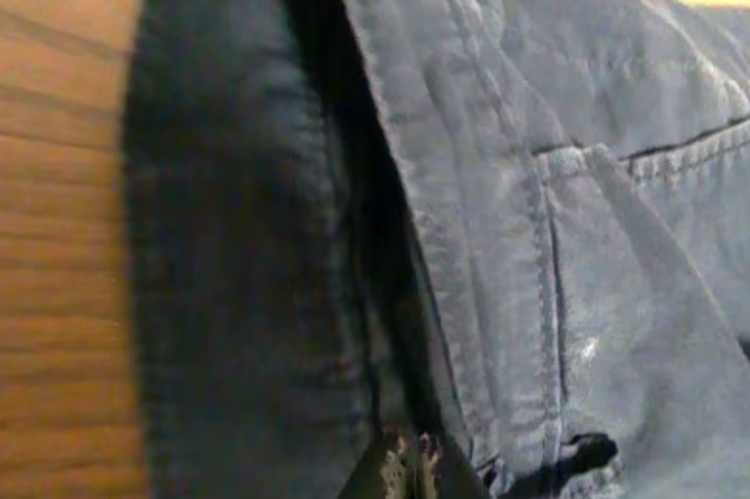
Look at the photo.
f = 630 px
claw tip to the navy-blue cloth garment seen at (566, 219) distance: 5 cm
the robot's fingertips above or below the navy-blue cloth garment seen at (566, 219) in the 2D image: below
